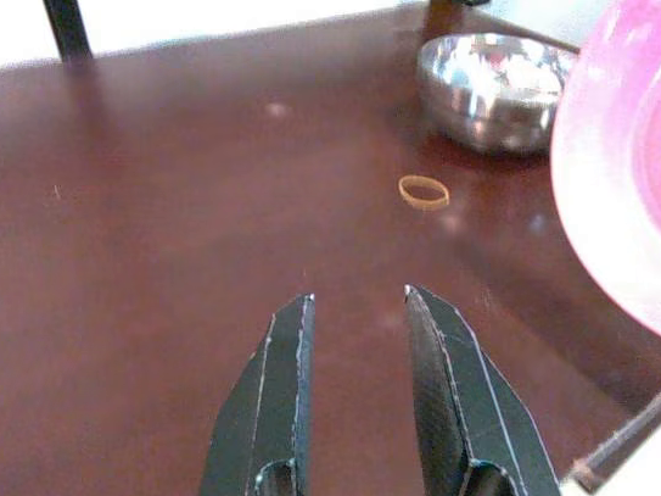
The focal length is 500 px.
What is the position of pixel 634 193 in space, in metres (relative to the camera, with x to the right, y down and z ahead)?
(0.164, -0.030, 0.270)

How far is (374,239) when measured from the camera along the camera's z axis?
1.124ft

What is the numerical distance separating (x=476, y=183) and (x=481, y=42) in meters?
0.167

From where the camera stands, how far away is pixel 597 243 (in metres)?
0.267

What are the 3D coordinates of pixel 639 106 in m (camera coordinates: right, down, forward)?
(0.170, -0.078, 0.275)

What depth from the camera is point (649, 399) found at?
0.845 feet

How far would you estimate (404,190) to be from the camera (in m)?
0.390

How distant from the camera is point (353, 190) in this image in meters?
0.388

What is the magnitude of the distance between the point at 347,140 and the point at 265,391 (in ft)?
1.285

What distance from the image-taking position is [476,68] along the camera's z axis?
0.464 m

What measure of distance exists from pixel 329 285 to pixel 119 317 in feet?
0.406

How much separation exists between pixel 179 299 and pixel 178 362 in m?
0.046

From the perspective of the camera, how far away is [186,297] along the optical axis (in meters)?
0.295

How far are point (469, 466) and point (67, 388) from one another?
0.239 meters

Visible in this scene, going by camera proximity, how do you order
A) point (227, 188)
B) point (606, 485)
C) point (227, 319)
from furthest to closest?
point (227, 188)
point (227, 319)
point (606, 485)

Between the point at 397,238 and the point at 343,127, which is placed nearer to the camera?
the point at 397,238

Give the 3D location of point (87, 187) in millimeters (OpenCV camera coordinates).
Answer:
(-189, -47, 379)

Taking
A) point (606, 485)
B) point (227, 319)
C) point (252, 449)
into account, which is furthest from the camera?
point (227, 319)

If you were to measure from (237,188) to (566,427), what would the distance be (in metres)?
0.270

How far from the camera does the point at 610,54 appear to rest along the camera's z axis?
0.272 m

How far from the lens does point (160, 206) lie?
364 millimetres

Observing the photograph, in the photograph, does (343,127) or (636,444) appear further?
(343,127)
